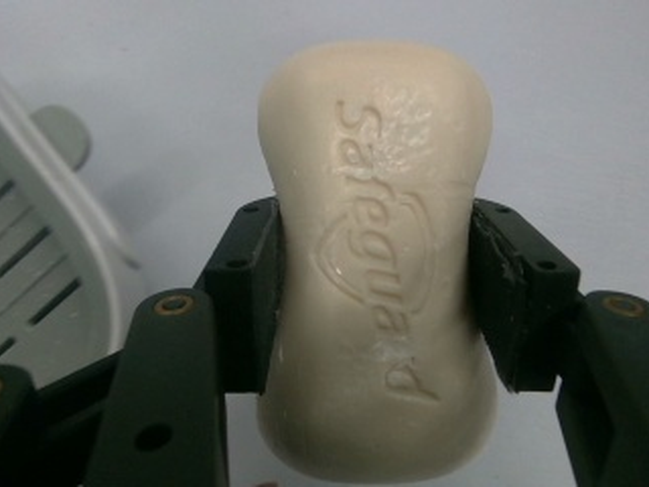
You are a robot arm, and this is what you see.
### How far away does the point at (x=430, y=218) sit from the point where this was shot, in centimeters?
Estimated at 7.7 cm.

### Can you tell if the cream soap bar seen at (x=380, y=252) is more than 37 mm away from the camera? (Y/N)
Y

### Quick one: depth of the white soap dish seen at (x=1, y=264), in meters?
It's 0.120 m away.

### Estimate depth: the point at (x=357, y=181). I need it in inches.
3.0 in from the camera.

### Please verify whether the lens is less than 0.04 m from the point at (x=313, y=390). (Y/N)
N

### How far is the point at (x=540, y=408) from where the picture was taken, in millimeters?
162 mm.

